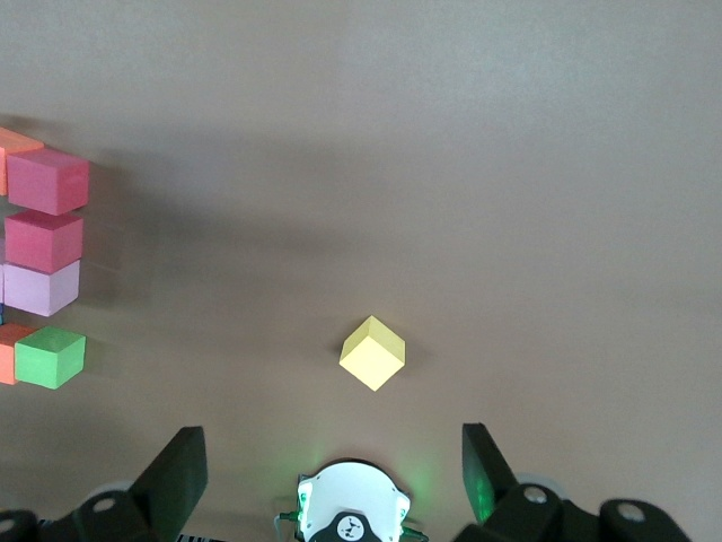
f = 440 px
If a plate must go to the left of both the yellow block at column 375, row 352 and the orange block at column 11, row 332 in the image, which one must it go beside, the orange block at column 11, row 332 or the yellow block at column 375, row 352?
the orange block
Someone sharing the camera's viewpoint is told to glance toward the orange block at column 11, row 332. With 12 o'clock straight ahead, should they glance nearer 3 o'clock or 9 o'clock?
9 o'clock
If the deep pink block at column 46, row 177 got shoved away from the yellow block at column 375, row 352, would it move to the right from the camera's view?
no
